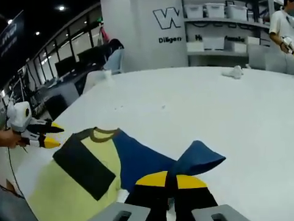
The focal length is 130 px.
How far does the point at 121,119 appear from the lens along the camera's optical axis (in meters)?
0.52

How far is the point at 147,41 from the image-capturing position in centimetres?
244.4

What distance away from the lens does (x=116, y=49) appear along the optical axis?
207.2cm

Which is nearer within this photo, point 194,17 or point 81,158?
point 81,158

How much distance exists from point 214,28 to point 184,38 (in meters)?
0.64

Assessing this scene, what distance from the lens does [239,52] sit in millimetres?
1522

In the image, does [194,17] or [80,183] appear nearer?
[80,183]

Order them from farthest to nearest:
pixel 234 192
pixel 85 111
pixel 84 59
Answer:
pixel 84 59
pixel 85 111
pixel 234 192

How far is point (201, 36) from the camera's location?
79.92 inches

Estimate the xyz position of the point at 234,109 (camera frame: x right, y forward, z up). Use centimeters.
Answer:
(32.5, 40.4, 0.7)

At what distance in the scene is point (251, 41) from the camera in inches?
51.86

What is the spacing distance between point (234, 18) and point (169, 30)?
1.30 metres

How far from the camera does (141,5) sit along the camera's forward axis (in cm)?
202.6

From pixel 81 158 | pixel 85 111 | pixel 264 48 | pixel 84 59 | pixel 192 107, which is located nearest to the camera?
pixel 81 158

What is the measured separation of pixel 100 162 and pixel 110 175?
0.211 ft

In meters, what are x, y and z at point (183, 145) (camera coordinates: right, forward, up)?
(0.100, 0.335, -0.095)

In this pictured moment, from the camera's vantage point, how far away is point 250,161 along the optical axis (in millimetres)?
224

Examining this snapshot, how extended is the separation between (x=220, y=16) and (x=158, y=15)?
4.127 ft

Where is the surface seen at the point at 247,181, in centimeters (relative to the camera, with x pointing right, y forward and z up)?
(21.3, 18.7, -15.9)

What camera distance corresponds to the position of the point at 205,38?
1.75 m

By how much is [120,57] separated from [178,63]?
3.976 feet

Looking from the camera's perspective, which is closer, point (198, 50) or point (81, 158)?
point (81, 158)

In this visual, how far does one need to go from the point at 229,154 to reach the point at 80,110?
2.452 ft
